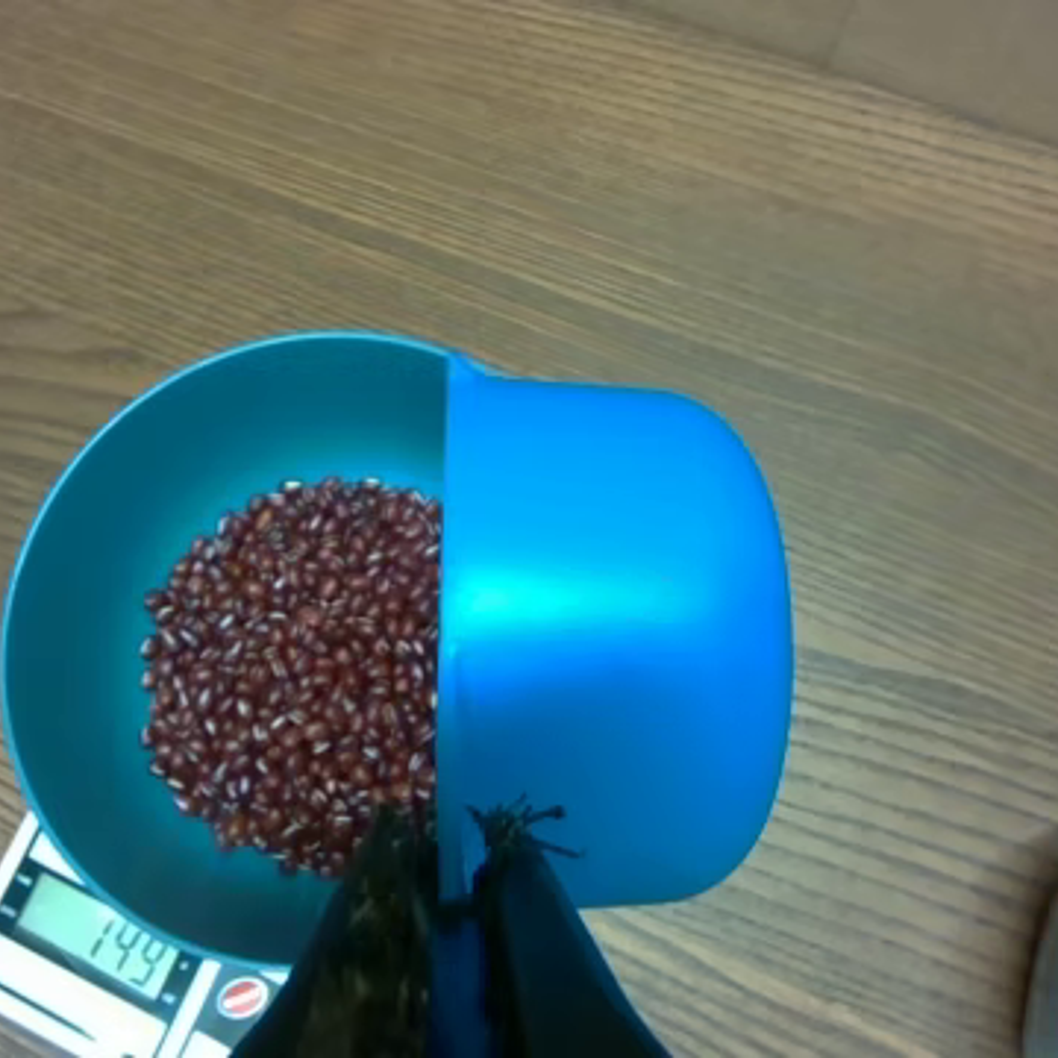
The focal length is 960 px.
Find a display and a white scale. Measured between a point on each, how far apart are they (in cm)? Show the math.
Display: pixel (63, 921), depth ≈ 30.1 cm
White scale: pixel (121, 997), depth ≈ 29.5 cm
Difference in the image plane ≈ 3.0 cm
Depth difference = 30.1 − 29.5 = 0.6 cm
Distance = √(difference in the image plane² + depth difference²) = √(3.0² + 0.6²) = 3.1 cm
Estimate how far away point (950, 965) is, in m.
0.313
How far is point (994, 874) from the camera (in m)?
0.323
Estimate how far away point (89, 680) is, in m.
0.275
